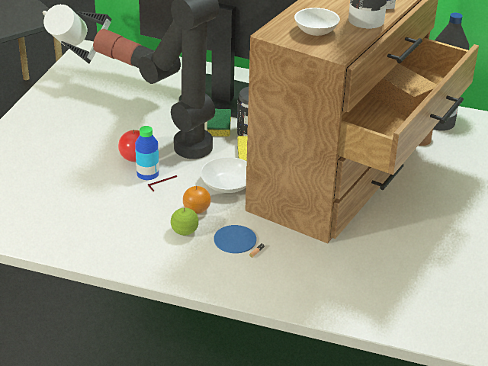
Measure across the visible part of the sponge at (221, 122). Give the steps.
Physical size ≈ 5.9 cm
Opposite edges: (207, 122), (230, 122)
Size in the image = 230 - 207 = 23 px
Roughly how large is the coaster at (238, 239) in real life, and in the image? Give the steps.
Physical size ≈ 9.2 cm
Opposite edges: (214, 239), (255, 239)
Size in the image = 255 - 214 = 41 px
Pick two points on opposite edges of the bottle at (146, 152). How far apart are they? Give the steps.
Physical size ≈ 5.2 cm
Opposite edges: (136, 153), (158, 152)
Size in the image = √((158 - 136)² + (153 - 152)²) = 22 px
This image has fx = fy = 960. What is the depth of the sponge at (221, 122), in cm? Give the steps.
Distance from the camera = focal length × physical size / size in the image = 960 × 5.9 / 23 = 246.3 cm
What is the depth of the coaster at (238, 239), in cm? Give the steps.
Distance from the camera = focal length × physical size / size in the image = 960 × 9.2 / 41 = 215.4 cm
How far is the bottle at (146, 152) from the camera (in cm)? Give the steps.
Distance from the camera = focal length × physical size / size in the image = 960 × 5.2 / 22 = 226.9 cm
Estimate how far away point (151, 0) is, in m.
2.553
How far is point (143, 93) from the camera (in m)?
2.644
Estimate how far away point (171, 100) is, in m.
2.619
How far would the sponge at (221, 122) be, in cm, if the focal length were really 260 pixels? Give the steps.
Distance from the camera = focal length × physical size / size in the image = 260 × 5.9 / 23 = 66.7 cm
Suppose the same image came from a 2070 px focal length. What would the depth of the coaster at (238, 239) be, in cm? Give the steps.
Distance from the camera = focal length × physical size / size in the image = 2070 × 9.2 / 41 = 464.5 cm
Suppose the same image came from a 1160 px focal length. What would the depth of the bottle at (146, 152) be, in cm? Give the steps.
Distance from the camera = focal length × physical size / size in the image = 1160 × 5.2 / 22 = 274.2 cm
